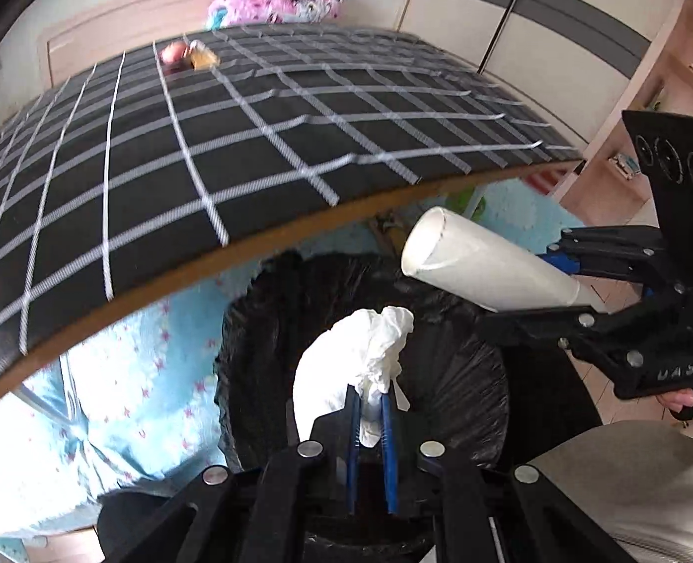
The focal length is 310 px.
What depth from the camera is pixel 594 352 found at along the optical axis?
3.38 inches

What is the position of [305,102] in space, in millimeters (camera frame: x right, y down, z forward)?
(-31, -129, 190)

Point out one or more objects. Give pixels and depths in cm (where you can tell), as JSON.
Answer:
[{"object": "tissue", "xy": [355, 358], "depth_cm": 10.8}, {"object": "packet", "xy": [204, 57]}, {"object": "cardboard tube", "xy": [490, 273], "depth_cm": 10.8}, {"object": "bin", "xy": [465, 372], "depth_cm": 26.5}, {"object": "toy", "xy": [174, 52]}, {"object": "bed cover", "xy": [211, 124], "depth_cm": 15.7}]

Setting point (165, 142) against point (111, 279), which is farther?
point (165, 142)

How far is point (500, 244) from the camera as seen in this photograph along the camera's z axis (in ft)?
0.360

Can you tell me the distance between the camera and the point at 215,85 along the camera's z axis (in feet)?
0.633

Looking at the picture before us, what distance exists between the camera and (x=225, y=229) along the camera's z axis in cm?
10.9

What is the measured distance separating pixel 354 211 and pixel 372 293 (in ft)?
0.463

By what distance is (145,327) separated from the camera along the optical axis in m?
0.329

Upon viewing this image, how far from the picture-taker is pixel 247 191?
12.4 cm

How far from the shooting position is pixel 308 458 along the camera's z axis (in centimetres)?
7.0

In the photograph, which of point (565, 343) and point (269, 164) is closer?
point (565, 343)

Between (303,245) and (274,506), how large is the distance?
0.407 m

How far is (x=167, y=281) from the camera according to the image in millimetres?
99

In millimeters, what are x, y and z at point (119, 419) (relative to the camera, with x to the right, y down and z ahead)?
(-286, 157, 271)

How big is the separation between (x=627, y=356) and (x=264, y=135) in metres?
0.199

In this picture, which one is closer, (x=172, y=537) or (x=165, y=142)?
(x=172, y=537)

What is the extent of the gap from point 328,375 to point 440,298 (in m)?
0.174
